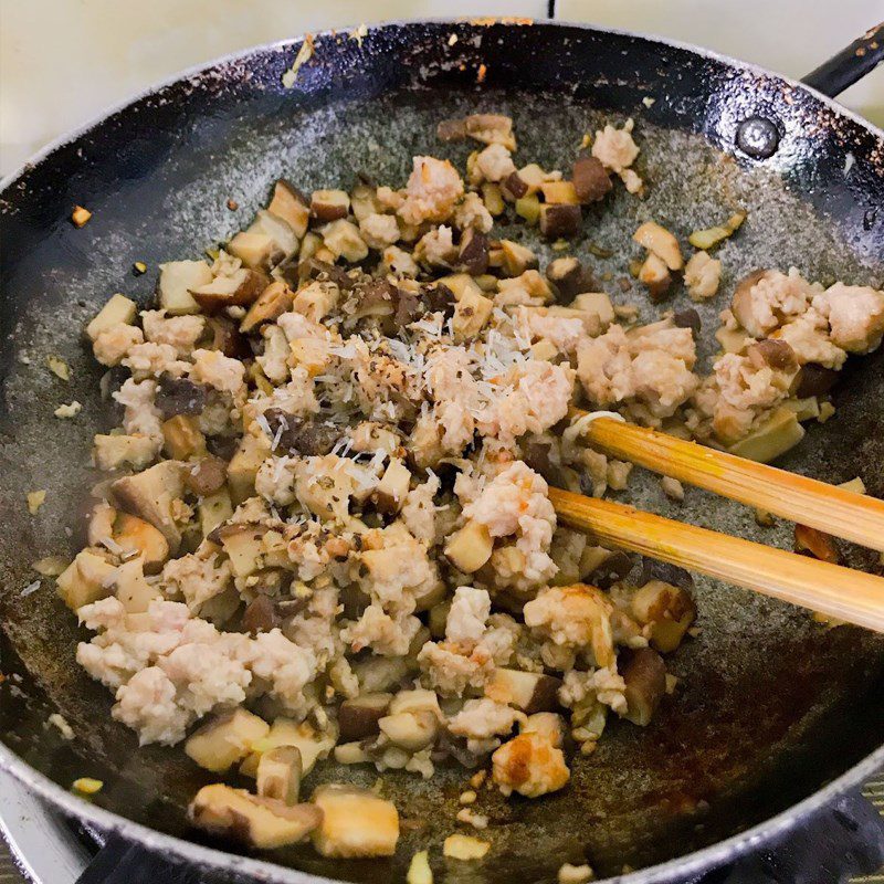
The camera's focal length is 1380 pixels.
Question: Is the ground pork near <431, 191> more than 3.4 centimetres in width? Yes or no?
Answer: no

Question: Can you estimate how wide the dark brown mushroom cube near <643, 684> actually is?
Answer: Best guess: 1.1 centimetres.

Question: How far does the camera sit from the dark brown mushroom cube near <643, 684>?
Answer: The dark brown mushroom cube near <643, 684> sits about 34.9 centimetres away.

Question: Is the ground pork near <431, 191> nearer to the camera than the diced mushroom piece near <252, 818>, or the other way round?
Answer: I'd say the diced mushroom piece.

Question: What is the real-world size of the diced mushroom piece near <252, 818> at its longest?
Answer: Looks like 2.9 centimetres.

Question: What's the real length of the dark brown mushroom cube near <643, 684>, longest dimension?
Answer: Probably 2.0 centimetres.

